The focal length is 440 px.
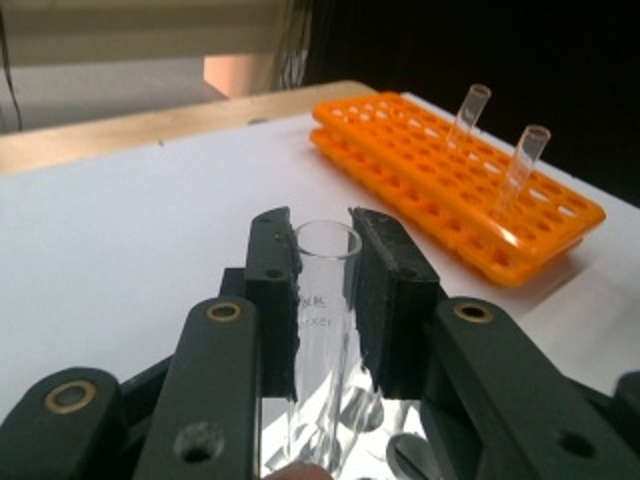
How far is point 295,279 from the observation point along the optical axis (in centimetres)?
8.8

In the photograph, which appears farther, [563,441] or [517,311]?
[517,311]

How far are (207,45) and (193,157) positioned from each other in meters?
1.45

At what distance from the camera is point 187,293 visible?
269 millimetres

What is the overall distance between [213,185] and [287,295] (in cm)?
30.5

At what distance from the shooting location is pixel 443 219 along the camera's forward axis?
357 mm

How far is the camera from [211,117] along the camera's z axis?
1.681ft

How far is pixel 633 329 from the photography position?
13.39 inches

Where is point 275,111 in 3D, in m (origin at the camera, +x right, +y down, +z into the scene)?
(-0.059, -0.167, 0.558)

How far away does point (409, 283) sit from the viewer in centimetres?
8.1

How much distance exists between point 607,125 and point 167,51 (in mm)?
1377

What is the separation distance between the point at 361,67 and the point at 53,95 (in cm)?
138.8

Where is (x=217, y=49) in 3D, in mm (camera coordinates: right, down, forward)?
(-405, -749, 1667)

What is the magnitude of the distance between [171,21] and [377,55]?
0.74 m

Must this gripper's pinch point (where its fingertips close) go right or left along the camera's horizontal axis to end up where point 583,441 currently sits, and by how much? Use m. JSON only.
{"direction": "right", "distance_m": 0.031}

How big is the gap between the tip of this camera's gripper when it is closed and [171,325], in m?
0.17

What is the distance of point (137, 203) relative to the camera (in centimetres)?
32.6

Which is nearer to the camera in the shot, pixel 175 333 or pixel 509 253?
pixel 175 333

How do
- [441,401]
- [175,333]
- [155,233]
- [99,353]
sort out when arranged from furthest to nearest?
[155,233], [175,333], [99,353], [441,401]

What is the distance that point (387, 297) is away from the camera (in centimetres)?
8.3

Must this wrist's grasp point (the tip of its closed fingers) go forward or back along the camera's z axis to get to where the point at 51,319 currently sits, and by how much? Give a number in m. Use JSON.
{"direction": "forward", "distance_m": 0.118}

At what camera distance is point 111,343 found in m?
0.23

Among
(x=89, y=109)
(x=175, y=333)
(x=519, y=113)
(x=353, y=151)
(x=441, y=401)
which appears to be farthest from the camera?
(x=89, y=109)

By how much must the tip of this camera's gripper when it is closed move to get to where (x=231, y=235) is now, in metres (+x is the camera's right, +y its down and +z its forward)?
(-0.066, -0.006, 0.211)

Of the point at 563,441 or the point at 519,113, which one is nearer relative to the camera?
the point at 563,441

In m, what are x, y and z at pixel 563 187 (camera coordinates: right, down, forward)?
(0.206, -0.045, 0.390)

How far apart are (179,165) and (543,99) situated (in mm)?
982
